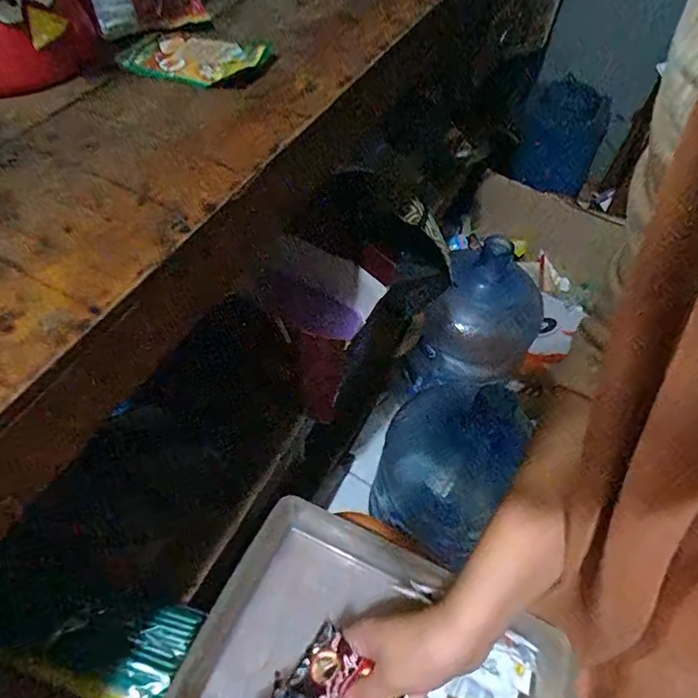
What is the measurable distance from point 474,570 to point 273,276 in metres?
0.363

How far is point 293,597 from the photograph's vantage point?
48.6 cm

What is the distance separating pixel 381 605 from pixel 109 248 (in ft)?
1.354

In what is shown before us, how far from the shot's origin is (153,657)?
0.481 meters

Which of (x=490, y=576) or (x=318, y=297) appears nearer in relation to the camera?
(x=490, y=576)

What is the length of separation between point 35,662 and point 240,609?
18.5cm

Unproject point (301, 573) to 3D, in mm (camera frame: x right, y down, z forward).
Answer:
(-46, 219, 494)

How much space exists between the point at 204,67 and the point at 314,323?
0.339 meters

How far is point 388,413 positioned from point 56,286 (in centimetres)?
100.8

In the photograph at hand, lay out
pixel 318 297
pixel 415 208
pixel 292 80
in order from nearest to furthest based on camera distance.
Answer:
pixel 292 80
pixel 318 297
pixel 415 208

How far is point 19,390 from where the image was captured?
21.6cm

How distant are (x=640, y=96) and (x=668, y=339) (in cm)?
160.9

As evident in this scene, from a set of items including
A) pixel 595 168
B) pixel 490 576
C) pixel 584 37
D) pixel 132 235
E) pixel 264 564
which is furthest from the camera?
pixel 595 168

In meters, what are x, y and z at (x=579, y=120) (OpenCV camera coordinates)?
(0.656, -0.650, 1.437)

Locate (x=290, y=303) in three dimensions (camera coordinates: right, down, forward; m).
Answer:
(-0.071, -0.054, 0.609)

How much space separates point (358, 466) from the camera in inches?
45.80

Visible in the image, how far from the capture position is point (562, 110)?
1405mm

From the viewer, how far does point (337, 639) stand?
0.363 m

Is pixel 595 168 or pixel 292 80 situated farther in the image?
pixel 595 168

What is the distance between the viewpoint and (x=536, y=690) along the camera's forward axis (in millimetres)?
428

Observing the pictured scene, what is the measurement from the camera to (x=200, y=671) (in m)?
0.439

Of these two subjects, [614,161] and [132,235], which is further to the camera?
[614,161]

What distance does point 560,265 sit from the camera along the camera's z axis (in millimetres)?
1493
